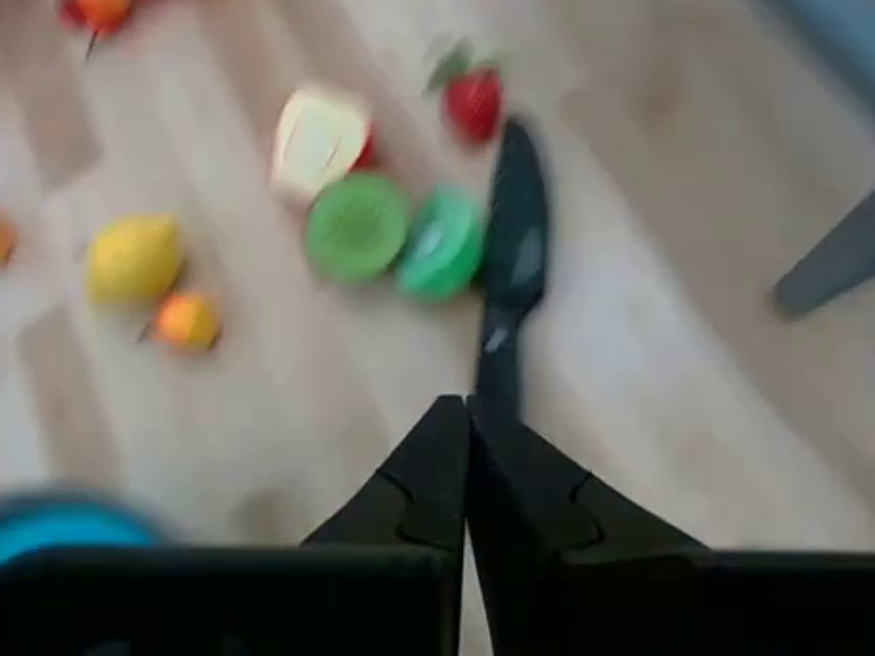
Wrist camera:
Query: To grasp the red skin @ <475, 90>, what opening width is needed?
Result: 2.8 centimeters.
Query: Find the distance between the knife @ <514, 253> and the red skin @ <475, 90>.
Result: 8.2 centimeters.
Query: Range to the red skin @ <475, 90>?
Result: 30.0 centimeters.
